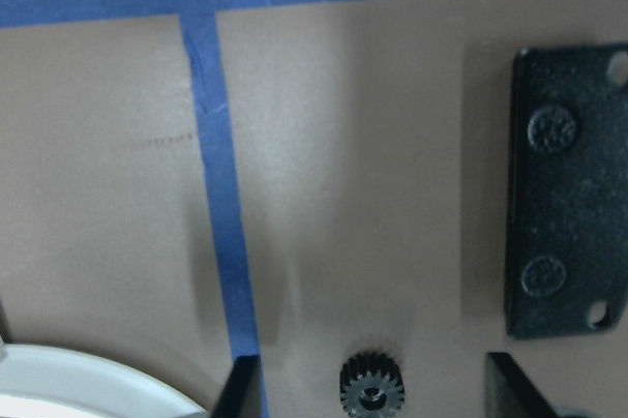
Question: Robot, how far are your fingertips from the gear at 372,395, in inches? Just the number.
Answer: 0.3

